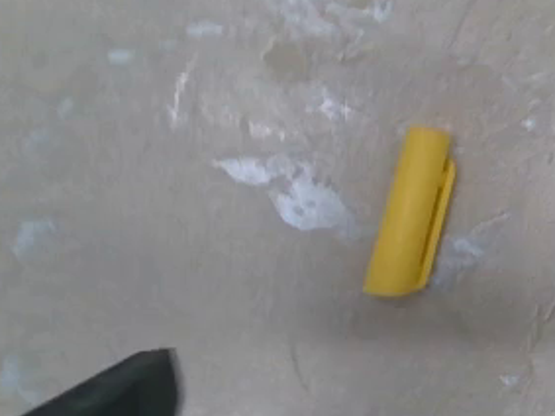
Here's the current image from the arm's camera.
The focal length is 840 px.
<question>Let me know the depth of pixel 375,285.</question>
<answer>About 20.3 centimeters from the camera.</answer>
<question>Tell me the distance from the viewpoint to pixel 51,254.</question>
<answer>About 23.4 centimeters from the camera.</answer>
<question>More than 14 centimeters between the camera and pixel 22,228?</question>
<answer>yes</answer>
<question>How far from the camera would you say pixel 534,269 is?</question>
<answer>Roughly 20.2 centimeters.</answer>
